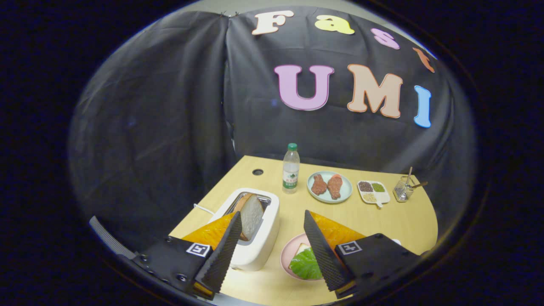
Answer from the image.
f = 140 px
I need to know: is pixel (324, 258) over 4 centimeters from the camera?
Yes
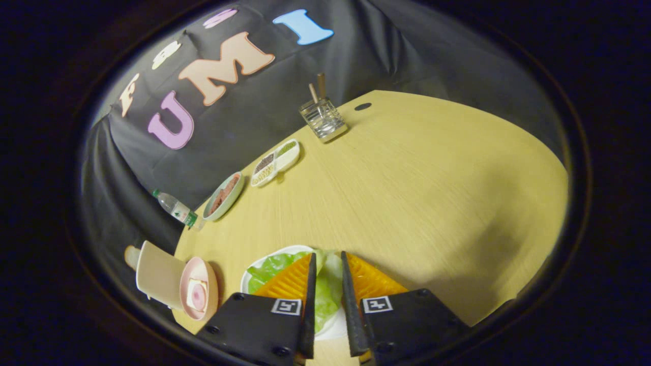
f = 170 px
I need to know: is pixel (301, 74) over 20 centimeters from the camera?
Yes
